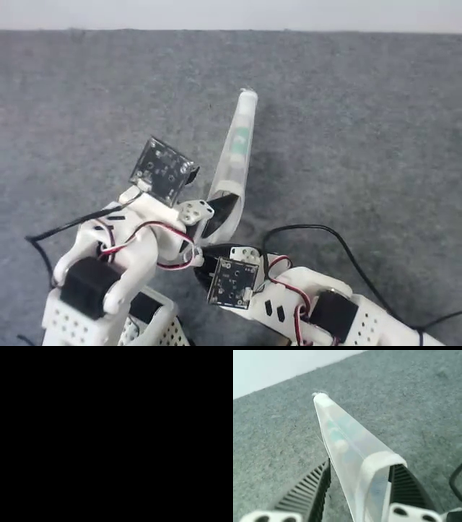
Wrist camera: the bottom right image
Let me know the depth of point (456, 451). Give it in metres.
0.292 m.

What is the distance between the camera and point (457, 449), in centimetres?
29.4 cm.

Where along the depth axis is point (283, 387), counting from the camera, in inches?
16.4 in.

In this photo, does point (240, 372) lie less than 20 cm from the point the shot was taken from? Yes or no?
No.

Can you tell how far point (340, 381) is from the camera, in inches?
15.8 in.

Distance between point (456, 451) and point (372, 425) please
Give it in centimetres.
15.9 cm.

